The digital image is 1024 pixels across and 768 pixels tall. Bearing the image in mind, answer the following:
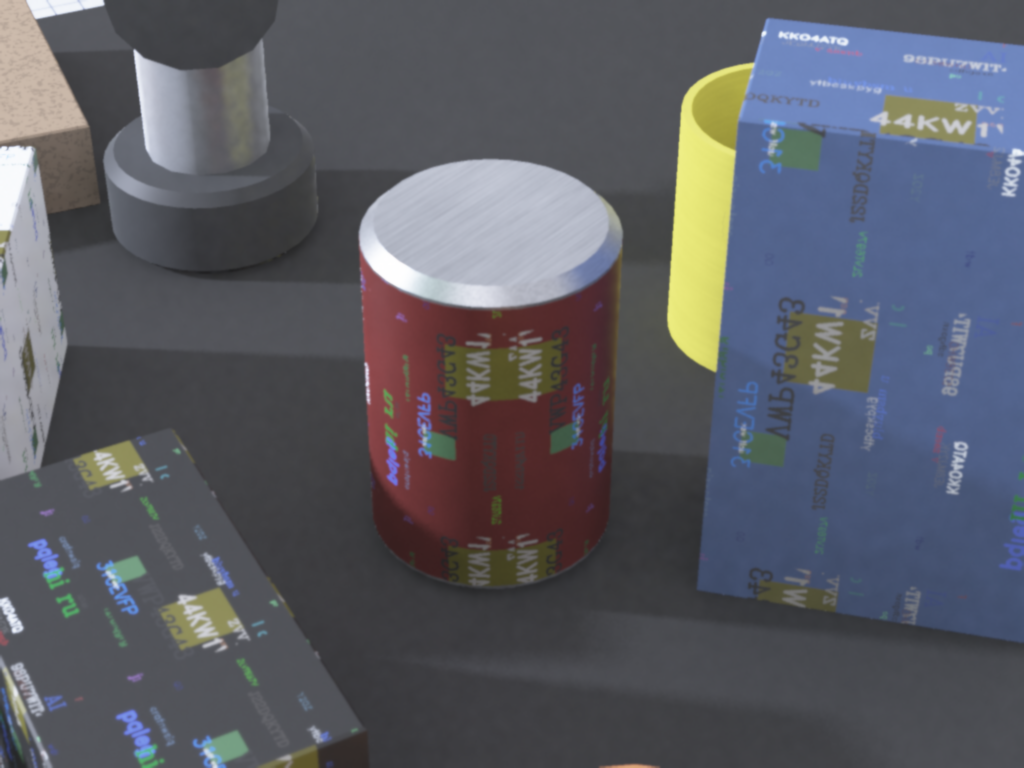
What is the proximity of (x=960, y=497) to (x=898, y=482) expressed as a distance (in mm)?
17

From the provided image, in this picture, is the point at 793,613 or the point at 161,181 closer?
the point at 793,613

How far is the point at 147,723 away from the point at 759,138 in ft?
0.676

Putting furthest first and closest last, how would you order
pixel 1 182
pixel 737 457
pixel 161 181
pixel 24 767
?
pixel 161 181 > pixel 1 182 > pixel 737 457 > pixel 24 767

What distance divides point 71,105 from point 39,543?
30.7cm

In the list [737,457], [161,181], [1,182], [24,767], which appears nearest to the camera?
[24,767]

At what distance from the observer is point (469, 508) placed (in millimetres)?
560

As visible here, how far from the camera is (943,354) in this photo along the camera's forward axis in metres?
0.513

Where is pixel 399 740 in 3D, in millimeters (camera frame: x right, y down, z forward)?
(-31, 98, 535)

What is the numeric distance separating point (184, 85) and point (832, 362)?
10.89 inches

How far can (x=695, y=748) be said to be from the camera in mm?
534

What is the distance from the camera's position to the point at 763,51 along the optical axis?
51.5 centimetres

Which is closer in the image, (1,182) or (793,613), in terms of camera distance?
(793,613)

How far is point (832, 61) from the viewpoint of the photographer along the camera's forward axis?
0.510 metres

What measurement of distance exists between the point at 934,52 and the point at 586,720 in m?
0.205

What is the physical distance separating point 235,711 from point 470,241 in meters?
0.158

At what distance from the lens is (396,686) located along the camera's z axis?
552 mm

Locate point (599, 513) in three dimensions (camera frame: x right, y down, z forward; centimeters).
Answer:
(2.6, 3.9, 58.7)

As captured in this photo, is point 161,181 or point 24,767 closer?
point 24,767

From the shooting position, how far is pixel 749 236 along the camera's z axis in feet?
1.659

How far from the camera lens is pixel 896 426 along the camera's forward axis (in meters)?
0.531

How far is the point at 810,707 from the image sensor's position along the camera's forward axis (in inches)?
21.51

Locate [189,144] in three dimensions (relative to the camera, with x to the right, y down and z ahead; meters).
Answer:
(-0.116, -0.086, 0.699)
